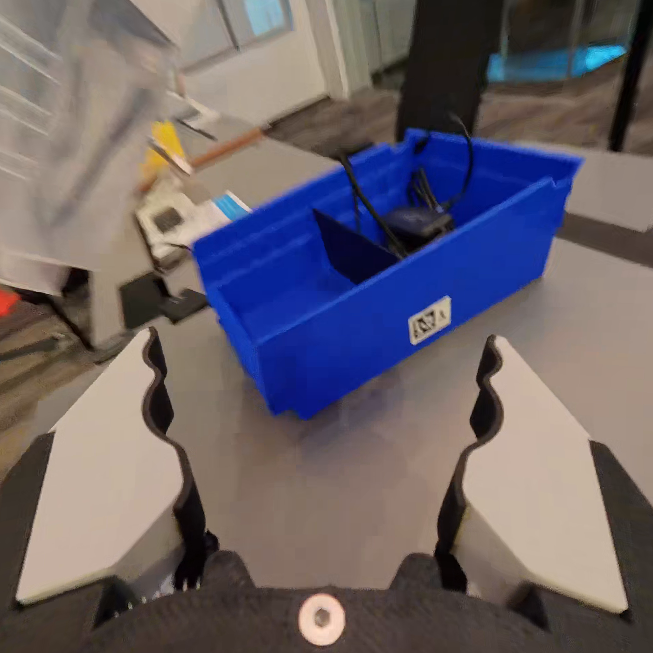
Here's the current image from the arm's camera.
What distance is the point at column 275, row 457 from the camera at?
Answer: About 29.0 centimetres.
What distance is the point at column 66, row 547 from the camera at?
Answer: About 5.7 centimetres.
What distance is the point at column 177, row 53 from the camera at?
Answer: About 22.4 centimetres.
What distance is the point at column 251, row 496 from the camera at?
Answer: About 26.9 centimetres.
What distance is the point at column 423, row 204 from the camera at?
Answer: About 45.3 centimetres.
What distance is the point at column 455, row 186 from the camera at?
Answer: About 41.5 centimetres.
